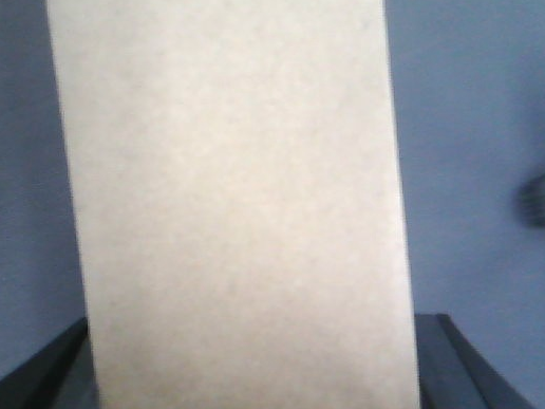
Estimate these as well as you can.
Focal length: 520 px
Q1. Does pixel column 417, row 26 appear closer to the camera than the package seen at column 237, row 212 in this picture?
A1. No

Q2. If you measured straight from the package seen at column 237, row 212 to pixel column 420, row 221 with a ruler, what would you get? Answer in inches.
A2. 15.0 in

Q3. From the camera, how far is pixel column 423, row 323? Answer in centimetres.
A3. 9.5 cm

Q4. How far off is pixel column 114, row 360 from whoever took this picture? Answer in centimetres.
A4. 8.0 cm

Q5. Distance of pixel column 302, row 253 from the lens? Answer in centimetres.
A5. 8.0 cm

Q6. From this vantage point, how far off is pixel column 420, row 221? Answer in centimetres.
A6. 43.7 cm

